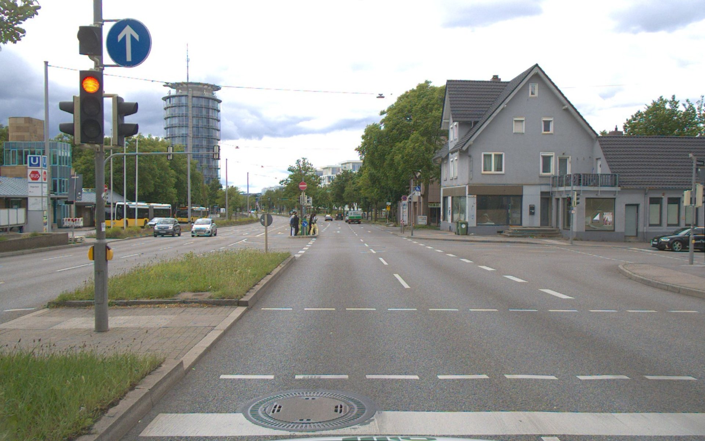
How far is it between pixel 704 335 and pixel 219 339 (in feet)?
21.1

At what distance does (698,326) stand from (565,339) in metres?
2.56

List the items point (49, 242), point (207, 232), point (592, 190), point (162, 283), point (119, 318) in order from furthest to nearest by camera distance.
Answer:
point (207, 232) → point (592, 190) → point (49, 242) → point (162, 283) → point (119, 318)

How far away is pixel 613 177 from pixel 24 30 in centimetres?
4105

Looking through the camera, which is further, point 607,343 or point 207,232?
point 207,232

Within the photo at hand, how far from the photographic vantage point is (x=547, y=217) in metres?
44.7

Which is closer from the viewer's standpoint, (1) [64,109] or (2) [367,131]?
(1) [64,109]

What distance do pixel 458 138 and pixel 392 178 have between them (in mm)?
14111

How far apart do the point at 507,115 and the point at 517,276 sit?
30.2 m

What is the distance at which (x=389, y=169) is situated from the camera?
2378 inches

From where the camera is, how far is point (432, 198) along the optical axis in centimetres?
7473

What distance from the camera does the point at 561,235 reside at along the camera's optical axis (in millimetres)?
42356

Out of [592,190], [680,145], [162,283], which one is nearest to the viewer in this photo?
[162,283]

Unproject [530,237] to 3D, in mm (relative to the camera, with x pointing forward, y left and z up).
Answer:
(41405, -11988, -1359)

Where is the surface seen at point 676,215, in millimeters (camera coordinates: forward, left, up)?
(40428, -21714, 93)

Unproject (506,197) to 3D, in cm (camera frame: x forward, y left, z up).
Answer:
(4410, -1104, 139)

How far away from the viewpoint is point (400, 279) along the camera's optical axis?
47.9ft

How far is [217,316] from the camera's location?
28.9ft

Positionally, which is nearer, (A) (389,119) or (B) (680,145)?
(B) (680,145)

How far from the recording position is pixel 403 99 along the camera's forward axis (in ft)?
207

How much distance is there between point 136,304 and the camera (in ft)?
31.6

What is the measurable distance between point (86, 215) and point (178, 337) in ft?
236

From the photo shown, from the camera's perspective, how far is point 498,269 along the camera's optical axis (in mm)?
17620
